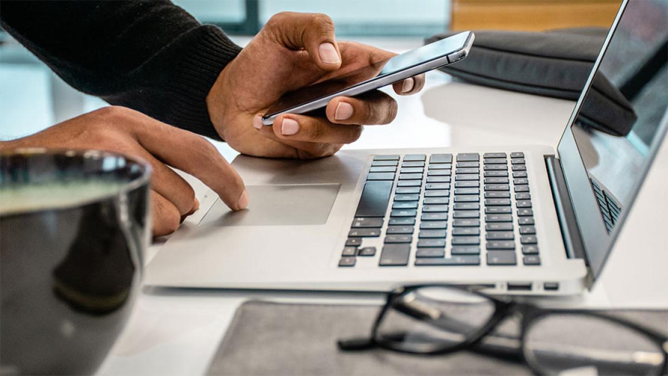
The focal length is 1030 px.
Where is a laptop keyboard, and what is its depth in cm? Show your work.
Location: (445, 212)
Edge pixels: (354, 216), (531, 208)
Size in pixels = sqrt((531 - 354)^2 + (216 - 208)^2) = 177 px
Real size ≈ 9.9 cm
Depth = focal length * real size / size in pixels = 1030 * 9.9 / 177 = 57.6 cm
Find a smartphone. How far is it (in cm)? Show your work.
Location: (374, 76)
Edge pixels: (261, 117), (472, 42)
Size in pixels = sqrt((472 - 261)^2 + (117 - 42)^2) = 224 px
Real size ≈ 14.9 cm
Depth = focal length * real size / size in pixels = 1030 * 14.9 / 224 = 68.5 cm
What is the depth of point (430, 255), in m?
0.518
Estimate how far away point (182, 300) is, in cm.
51.3
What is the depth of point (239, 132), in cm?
77.8
